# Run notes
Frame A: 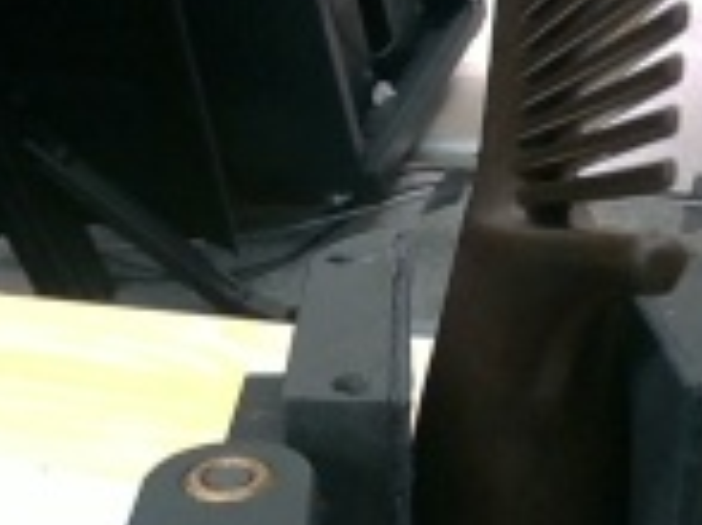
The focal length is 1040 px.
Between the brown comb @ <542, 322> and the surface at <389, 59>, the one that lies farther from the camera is the surface at <389, 59>.
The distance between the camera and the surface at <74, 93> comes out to 137 centimeters.
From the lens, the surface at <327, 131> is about 140 centimeters away.
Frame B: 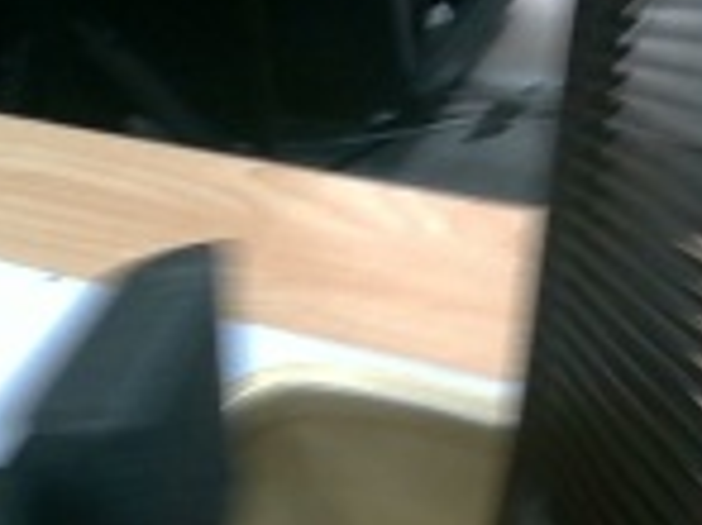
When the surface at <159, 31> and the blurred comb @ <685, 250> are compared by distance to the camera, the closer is the blurred comb @ <685, 250>.
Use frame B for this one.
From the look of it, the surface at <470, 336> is 33 centimeters from the camera.
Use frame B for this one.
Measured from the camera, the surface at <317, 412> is 13 centimeters away.
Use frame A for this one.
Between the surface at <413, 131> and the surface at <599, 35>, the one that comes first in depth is the surface at <599, 35>.
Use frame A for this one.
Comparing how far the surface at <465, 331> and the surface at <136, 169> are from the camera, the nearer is the surface at <465, 331>.
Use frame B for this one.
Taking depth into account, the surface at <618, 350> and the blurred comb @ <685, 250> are 1 centimeter apart.
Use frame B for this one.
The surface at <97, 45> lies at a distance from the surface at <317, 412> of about 134 centimeters.
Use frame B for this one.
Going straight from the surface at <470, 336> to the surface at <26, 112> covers 125 centimeters.
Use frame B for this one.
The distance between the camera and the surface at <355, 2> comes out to 134 centimeters.
